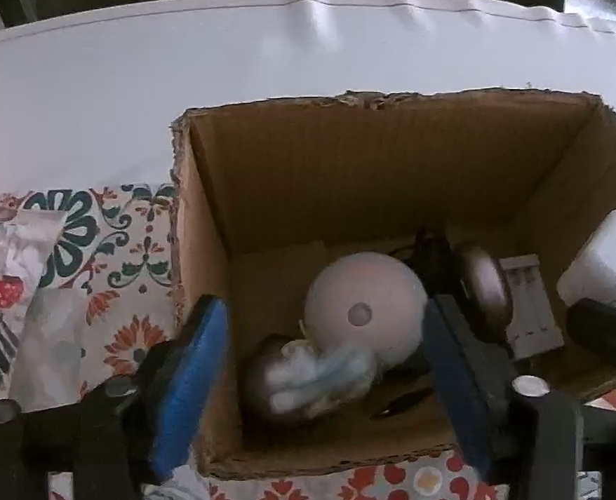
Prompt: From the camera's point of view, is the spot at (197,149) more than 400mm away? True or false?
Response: False.

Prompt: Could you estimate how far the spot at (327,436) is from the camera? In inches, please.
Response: 9.8in.

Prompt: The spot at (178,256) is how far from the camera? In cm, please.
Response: 14.8cm.

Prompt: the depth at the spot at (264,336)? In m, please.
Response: 0.281m.

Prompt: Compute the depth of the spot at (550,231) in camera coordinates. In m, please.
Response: 0.272m.

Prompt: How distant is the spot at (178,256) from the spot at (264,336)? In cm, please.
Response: 14.5cm.

